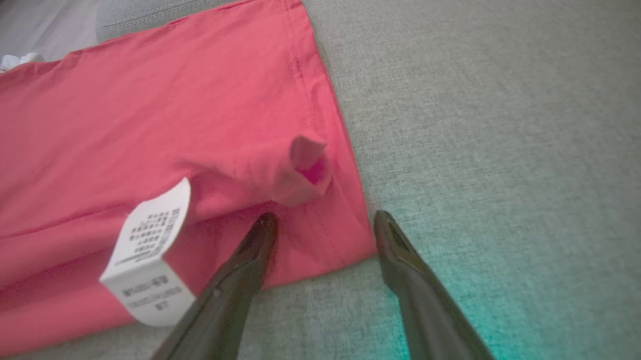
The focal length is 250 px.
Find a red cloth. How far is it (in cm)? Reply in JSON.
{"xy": [197, 100], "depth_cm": 14.1}
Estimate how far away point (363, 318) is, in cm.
8.6
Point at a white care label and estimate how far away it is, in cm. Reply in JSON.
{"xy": [138, 278], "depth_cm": 7.2}
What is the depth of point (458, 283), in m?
0.087
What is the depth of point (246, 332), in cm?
8.8
